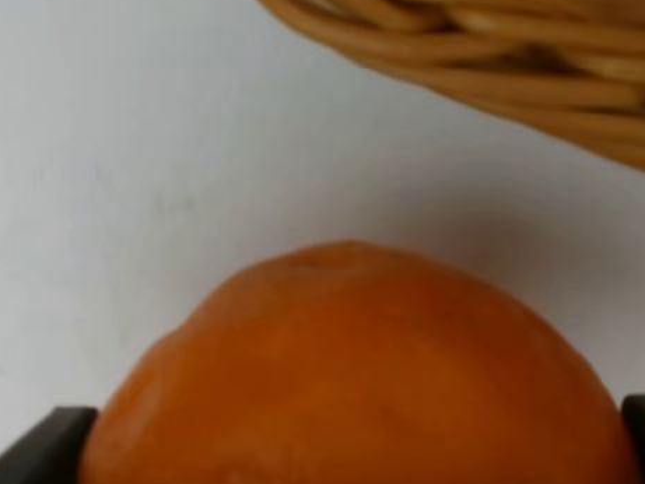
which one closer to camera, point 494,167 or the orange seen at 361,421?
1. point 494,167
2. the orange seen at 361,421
2
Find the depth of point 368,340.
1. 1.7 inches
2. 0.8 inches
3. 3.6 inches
3
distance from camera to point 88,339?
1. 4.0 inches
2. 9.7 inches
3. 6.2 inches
3
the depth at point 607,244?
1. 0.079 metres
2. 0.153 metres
2
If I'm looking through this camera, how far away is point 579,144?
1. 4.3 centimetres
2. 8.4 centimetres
2
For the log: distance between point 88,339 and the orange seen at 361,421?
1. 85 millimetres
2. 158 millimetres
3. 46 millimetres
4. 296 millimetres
1
